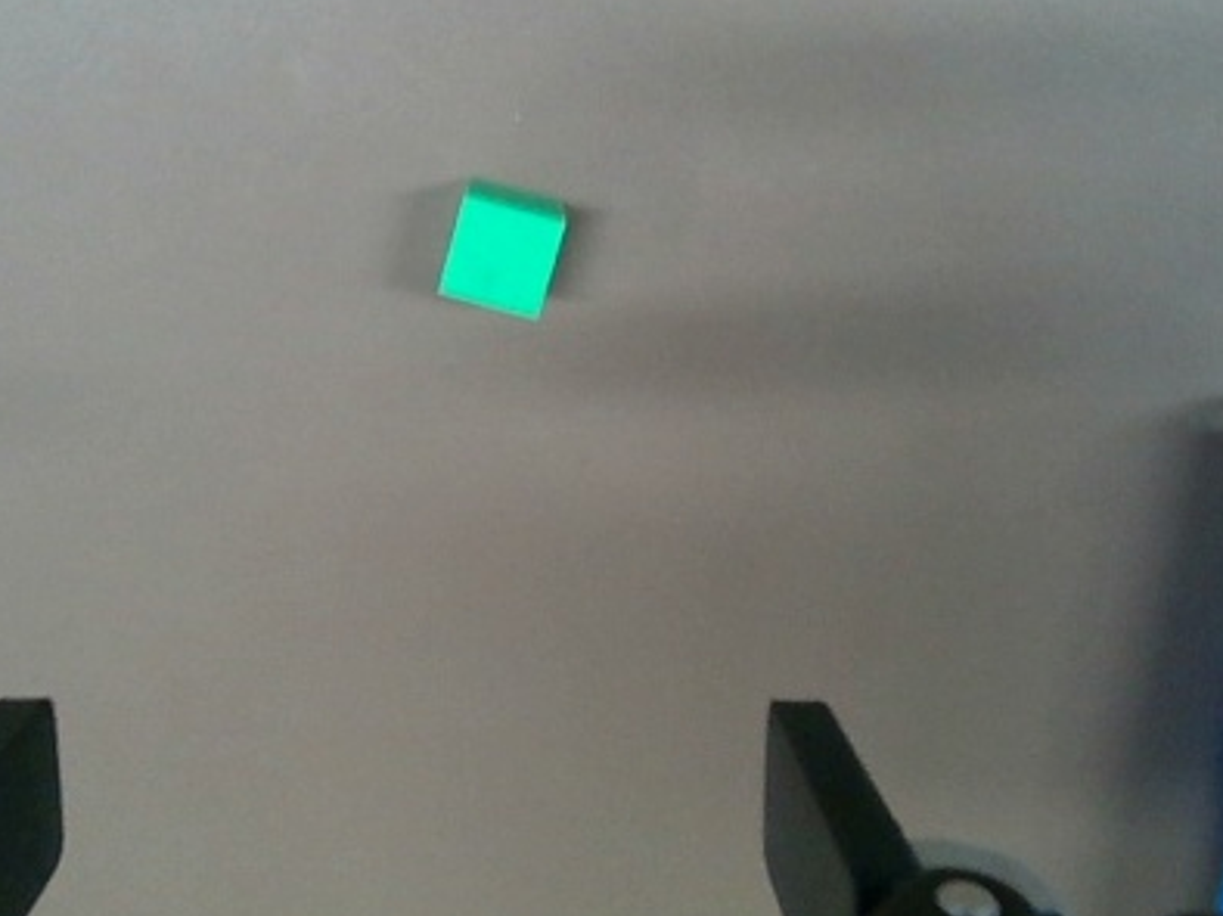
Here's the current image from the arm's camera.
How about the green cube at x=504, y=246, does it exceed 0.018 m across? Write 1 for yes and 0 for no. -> 1
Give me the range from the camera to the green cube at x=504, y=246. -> Looks like 39.6 cm.
